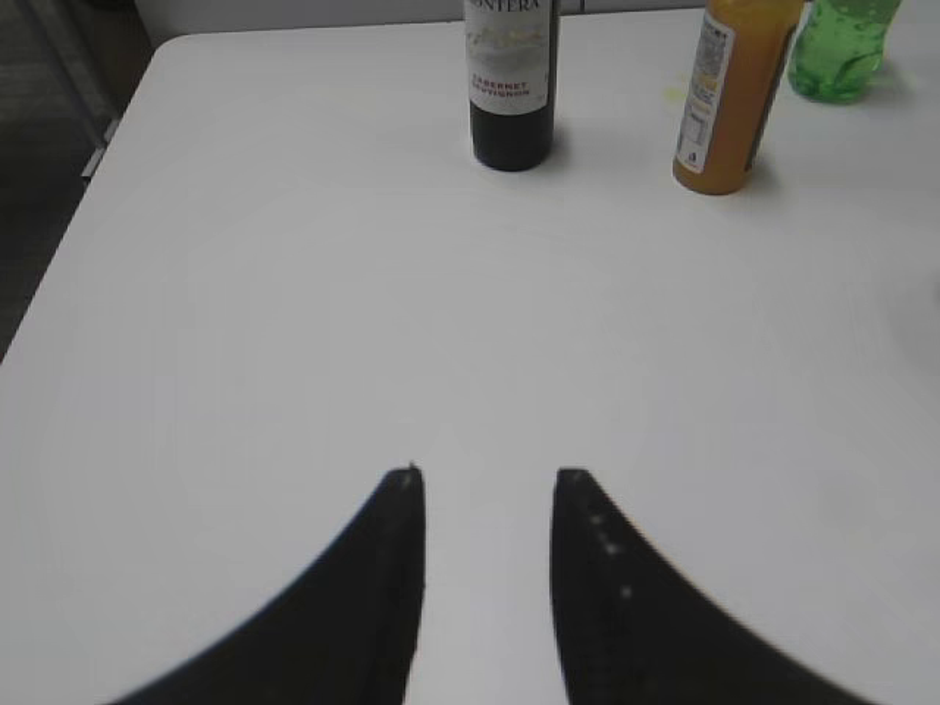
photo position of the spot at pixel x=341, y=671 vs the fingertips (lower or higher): lower
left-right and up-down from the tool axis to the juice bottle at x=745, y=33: 14.8 cm to the right and 8.6 cm up
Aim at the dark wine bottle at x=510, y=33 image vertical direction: up
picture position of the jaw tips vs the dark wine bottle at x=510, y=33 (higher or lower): lower
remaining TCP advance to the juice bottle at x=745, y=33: 34.1 cm
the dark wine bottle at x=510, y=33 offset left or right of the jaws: 1.7 cm to the right
